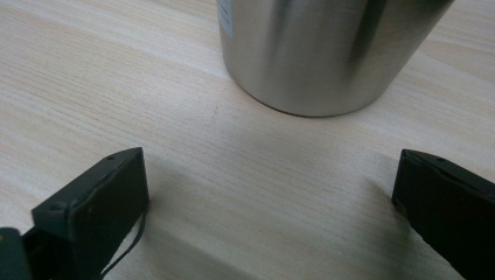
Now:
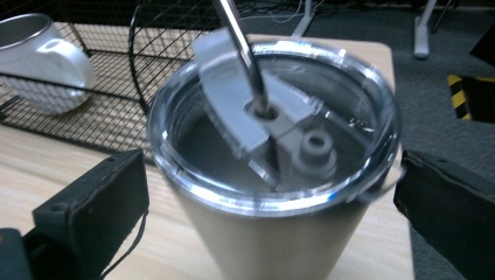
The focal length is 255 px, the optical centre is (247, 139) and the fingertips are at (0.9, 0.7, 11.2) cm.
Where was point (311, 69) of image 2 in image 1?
out of view
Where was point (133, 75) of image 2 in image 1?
out of view
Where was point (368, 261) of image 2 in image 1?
[456, 74]
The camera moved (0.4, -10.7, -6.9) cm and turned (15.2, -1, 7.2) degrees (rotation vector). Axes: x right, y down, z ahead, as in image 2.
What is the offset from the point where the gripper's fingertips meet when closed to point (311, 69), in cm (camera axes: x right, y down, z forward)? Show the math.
In image 1: out of view, so can't triangulate
Depth by eye ≈ 11.8 cm
Right of the camera = (x - centre x) · depth / focal length = (311 - 247) · 11.8 / 255 = 3.0 cm
Down from the camera = (y - centre y) · depth / focal length = (69 - 139) · 11.8 / 255 = -3.2 cm
Offset = (right, down, depth) - fingertips = (3.0, -3.2, 11.8) - (0.9, 0.7, 11.2) = (2.1, -3.9, 0.6) cm
Between the fingers? no
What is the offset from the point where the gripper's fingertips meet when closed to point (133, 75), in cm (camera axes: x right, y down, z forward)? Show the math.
In image 1: out of view, so can't triangulate
Depth by eye ≈ 19.3 cm
Right of the camera = (x - centre x) · depth / focal length = (133 - 247) · 19.3 / 255 = -8.6 cm
Down from the camera = (y - centre y) · depth / focal length = (75 - 139) · 19.3 / 255 = -4.8 cm
Offset = (right, down, depth) - fingertips = (-8.6, -4.8, 19.3) - (0.9, 0.7, 11.2) = (-9.5, -5.5, 8.1) cm
Between the fingers? no
